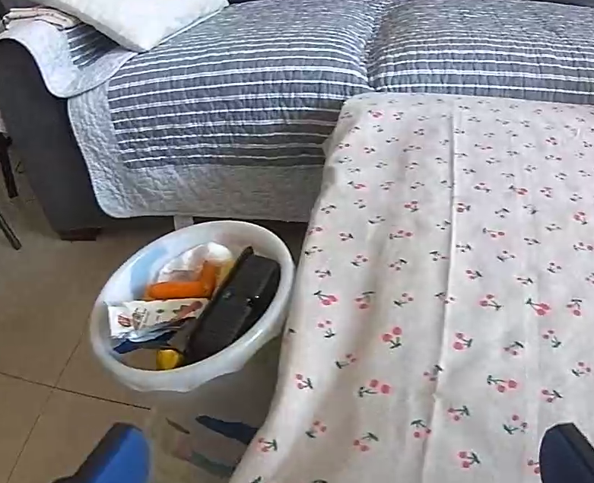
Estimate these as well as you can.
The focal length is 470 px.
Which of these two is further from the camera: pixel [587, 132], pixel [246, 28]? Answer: pixel [246, 28]
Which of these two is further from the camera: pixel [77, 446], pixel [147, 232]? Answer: pixel [147, 232]
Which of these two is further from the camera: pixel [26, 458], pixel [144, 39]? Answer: pixel [144, 39]
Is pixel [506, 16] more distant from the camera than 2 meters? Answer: no
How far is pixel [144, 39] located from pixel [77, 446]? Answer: 0.701 meters
